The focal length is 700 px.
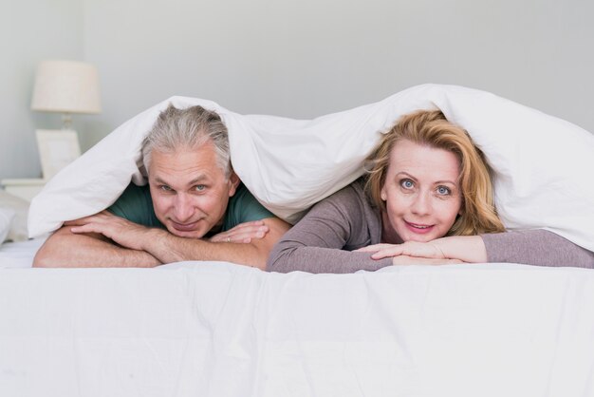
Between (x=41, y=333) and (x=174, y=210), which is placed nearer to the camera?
(x=41, y=333)

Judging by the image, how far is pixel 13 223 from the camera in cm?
235

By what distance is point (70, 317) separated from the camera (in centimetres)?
121

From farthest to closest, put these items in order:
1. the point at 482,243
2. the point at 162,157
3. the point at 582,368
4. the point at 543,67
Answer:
the point at 543,67 > the point at 162,157 > the point at 482,243 > the point at 582,368

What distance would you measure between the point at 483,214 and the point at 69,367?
0.89 meters

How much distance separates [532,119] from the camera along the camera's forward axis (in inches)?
55.5

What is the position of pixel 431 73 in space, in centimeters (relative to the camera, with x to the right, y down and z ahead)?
(78, -73, 408)

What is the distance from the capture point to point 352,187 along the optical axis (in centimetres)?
171

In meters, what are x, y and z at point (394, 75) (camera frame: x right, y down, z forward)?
(0.58, -0.73, 4.16)

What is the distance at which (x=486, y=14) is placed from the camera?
13.1 ft

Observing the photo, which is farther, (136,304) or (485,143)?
(485,143)

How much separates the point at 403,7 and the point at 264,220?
2.75 meters

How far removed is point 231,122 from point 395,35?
8.83 ft

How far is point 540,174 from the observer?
1.39 m

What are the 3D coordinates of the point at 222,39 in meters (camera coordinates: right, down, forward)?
(-0.48, -1.03, 4.53)

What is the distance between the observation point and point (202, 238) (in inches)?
74.0

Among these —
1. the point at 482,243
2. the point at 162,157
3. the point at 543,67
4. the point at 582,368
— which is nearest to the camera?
the point at 582,368

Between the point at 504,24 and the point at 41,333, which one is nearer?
the point at 41,333

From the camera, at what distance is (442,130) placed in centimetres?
148

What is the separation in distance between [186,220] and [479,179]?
0.74m

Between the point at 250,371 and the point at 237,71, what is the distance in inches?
139

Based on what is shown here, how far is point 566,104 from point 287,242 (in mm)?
2876

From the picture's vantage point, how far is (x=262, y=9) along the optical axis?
4438 millimetres
